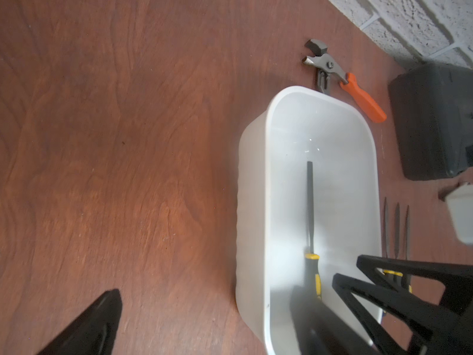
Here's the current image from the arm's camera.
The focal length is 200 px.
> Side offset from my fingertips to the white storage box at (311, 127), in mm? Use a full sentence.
Relative to the jaws, the side-to-side position of the white storage box at (311, 127) is 135 millimetres to the right.
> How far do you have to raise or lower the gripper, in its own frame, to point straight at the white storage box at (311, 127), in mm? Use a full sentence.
In the gripper's own frame, the vertical correction needed to align with the white storage box at (311, 127) is 26 millimetres up.
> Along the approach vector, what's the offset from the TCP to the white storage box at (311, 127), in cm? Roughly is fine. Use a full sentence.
For the fingertips to be even with the white storage box at (311, 127), the arm must advance 20 centimetres.
